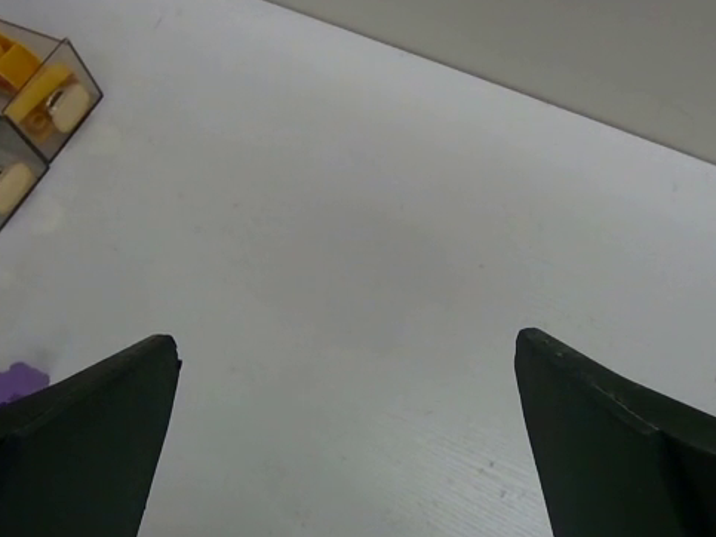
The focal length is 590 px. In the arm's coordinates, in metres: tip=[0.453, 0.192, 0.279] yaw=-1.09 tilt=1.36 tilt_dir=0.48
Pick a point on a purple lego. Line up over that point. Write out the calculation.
Purple lego: at (5, 386)
Spot straight below the gripper: (367, 482)
Offset right in the image ≈ -0.230 m
Offset up in the image ≈ 0.056 m
Image right, in the arm's axes = (cos(yaw), sin(yaw)) = (cos(-1.09), sin(-1.09)) = (0.462, -0.887)
Image up, in the arm's axes = (-sin(yaw), cos(yaw)) = (0.887, 0.462)
Move = offset right * image right + offset up * image up = -0.230 * (0.462, -0.887) + 0.056 * (0.887, 0.462) = (-0.057, 0.230) m
Goal = tip + move = (0.453, 0.192) + (-0.057, 0.230) = (0.396, 0.422) m
Distance to move = sqrt((-0.057)^2 + 0.230^2) = 0.237 m
Lined up already (within 0.02 m)? 0.237 >= 0.02, so no
